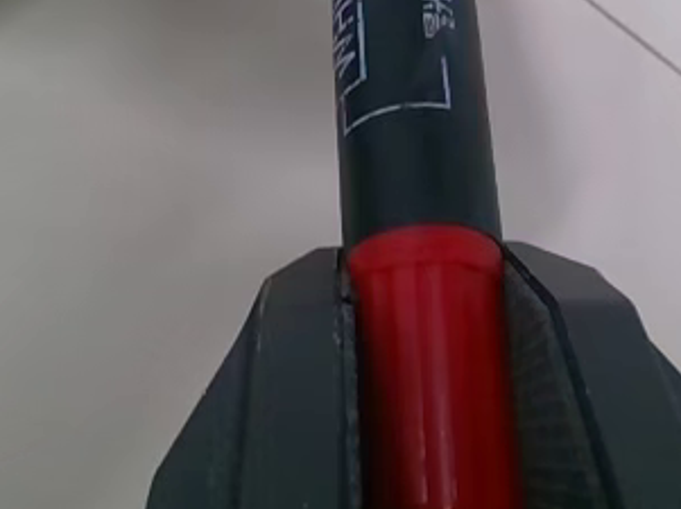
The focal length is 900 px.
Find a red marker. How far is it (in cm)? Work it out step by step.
Position in the image: (419, 173)
Edge pixels: (339, 150), (490, 139)
Span in pixels = sqrt((490 - 339)**2 + (150 - 139)**2) = 151 px
Physical span ~ 1.7 cm
Depth = focal length * physical span / span in pixels = 900 * 1.7 / 151 = 10.1 cm
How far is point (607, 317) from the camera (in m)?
0.077
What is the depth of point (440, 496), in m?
0.076
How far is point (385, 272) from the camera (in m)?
0.088
